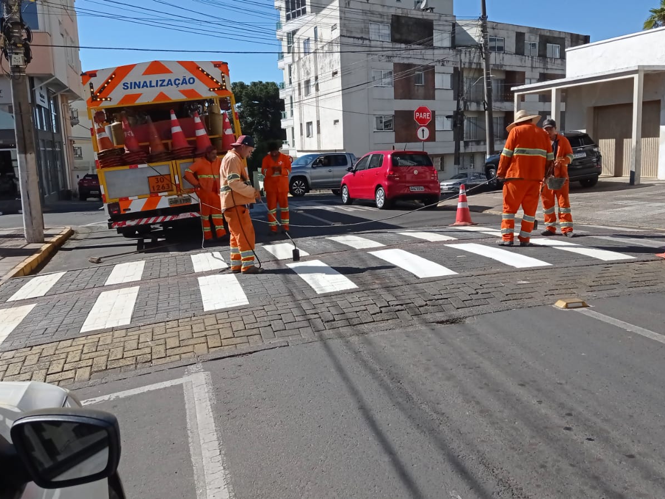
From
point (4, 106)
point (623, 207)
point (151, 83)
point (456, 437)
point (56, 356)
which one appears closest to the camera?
point (456, 437)

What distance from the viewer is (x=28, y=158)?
44.0 feet

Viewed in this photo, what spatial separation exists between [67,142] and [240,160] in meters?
33.5

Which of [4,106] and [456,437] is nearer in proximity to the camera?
[456,437]

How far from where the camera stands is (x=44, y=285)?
918 centimetres

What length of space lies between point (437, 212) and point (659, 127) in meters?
9.35

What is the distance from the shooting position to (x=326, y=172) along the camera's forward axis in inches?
1076

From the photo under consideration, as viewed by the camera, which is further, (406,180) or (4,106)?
(4,106)

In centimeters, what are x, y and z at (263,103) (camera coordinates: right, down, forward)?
(-714, -1508, 6686)

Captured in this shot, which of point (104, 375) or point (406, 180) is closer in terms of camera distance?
point (104, 375)

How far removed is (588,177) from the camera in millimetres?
20089

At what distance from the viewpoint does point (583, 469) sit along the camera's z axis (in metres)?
3.43

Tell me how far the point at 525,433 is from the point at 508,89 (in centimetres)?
5097

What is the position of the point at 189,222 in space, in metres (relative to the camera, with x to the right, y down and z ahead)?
(-3.45, -0.66, 15.75)

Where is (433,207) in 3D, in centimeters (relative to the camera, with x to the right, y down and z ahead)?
(298, -122, 1889)

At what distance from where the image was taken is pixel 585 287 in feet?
23.4

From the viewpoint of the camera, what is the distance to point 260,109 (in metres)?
66.9

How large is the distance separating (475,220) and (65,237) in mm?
9628

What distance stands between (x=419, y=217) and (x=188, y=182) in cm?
630

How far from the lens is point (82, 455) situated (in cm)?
179

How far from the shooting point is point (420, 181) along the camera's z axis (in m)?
18.1

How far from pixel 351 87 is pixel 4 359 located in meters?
41.6

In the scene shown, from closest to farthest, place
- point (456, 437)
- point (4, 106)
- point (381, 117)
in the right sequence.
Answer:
point (456, 437)
point (4, 106)
point (381, 117)
